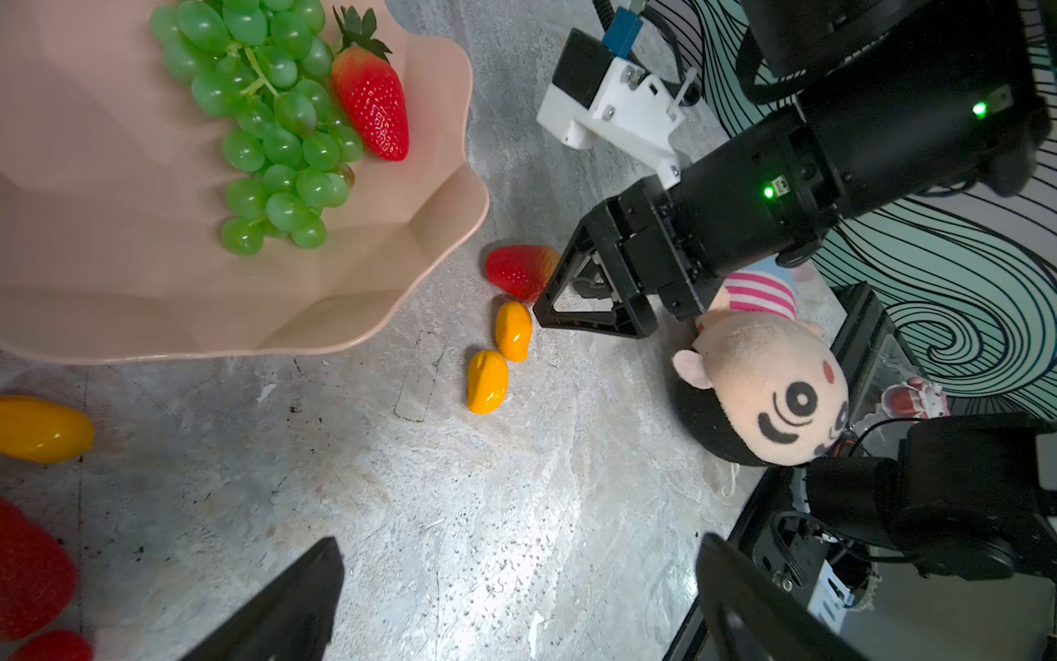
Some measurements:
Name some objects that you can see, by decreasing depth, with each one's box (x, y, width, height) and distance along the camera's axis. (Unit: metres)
1. small yellow mango: [495, 301, 38, 61]; 0.248 m
2. small yellow mango: [468, 350, 41, 65]; 0.233 m
3. red strawberry: [331, 7, 78, 154]; 0.209 m
4. green grape bunch: [150, 0, 213, 255]; 0.196 m
5. pink bowl: [0, 0, 489, 364]; 0.187 m

